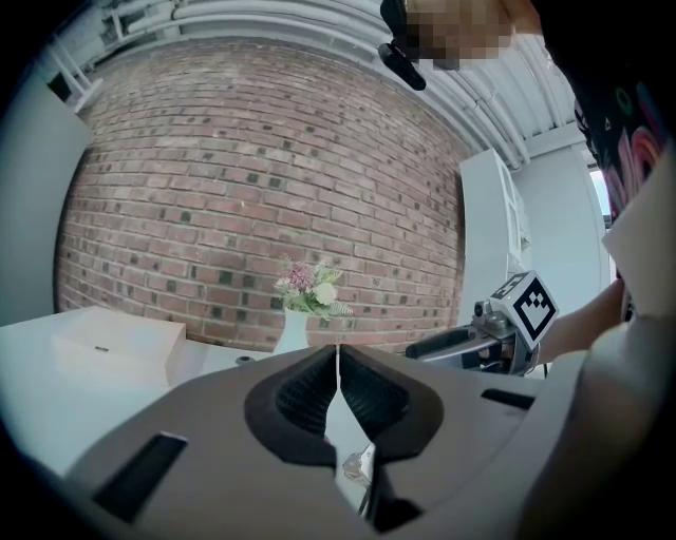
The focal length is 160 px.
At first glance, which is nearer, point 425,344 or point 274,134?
point 425,344

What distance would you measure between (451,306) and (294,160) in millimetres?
1140

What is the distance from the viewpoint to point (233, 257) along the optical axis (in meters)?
0.468

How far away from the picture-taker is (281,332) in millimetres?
522

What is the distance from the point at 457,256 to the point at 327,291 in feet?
3.203

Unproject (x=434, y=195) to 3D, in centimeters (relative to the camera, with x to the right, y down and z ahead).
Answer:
(57.2, -42.5, 80.2)

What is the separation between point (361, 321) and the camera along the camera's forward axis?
24.94 inches

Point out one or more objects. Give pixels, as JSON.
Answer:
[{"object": "clip", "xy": [358, 466]}]

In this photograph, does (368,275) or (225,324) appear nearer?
(225,324)

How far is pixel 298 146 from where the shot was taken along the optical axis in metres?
0.537

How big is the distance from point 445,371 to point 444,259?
96.0 centimetres

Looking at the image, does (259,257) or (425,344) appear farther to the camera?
(259,257)

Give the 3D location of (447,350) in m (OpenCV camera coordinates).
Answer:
(0.130, 0.097, 0.153)

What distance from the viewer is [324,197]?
57.6 centimetres

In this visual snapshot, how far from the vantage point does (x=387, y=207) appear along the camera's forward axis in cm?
67.7

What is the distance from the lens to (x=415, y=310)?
741mm

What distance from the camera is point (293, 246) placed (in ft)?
1.763

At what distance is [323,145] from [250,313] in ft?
2.354
